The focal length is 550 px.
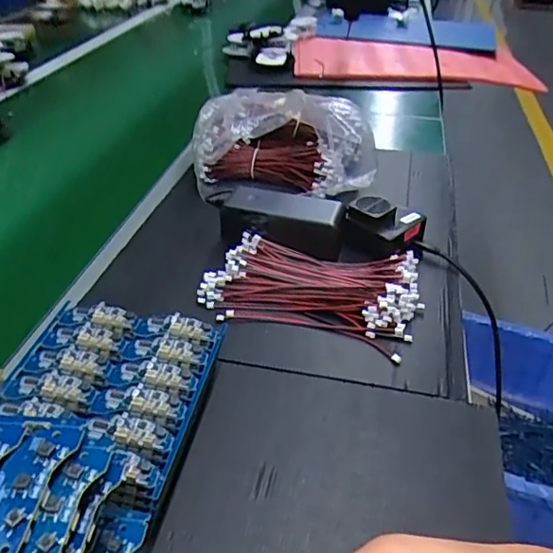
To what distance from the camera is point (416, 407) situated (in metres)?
0.439

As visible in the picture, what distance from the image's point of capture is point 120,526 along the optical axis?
0.284 metres

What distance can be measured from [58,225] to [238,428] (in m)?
0.868

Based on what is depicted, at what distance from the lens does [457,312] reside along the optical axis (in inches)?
21.29

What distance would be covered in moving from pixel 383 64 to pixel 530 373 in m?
0.735

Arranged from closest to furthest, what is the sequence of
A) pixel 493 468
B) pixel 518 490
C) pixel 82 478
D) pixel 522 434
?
pixel 82 478, pixel 493 468, pixel 518 490, pixel 522 434

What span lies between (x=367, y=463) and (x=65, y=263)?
3.030 ft

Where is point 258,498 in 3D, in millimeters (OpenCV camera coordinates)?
(-13, 151, 376)

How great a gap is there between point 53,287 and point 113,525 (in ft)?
3.079

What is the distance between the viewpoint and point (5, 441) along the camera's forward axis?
247 millimetres

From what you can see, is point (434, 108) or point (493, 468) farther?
point (434, 108)

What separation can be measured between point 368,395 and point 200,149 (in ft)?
1.327

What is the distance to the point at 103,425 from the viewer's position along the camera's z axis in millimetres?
364

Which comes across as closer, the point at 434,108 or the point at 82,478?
the point at 82,478

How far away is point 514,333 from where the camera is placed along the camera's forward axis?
1195 mm

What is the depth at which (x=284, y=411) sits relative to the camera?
435mm

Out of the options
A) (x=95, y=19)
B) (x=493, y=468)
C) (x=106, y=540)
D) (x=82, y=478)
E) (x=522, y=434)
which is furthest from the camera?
(x=95, y=19)

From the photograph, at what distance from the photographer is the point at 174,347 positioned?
0.423 m

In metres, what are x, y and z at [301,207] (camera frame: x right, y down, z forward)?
(0.026, -0.072, 0.578)

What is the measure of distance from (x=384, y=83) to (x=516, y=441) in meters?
0.835

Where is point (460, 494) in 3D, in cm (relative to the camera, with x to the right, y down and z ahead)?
(12.4, 14.7, 37.2)

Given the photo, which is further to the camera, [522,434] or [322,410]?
[522,434]

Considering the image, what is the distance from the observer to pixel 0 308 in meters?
1.086
